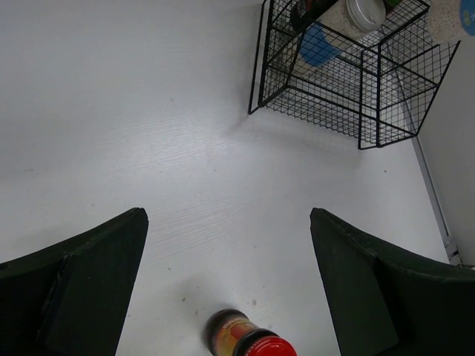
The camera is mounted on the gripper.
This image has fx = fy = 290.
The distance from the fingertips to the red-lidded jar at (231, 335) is 249 millimetres.
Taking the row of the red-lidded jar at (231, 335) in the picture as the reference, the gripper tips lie above it.
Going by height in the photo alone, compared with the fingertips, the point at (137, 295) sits lower.
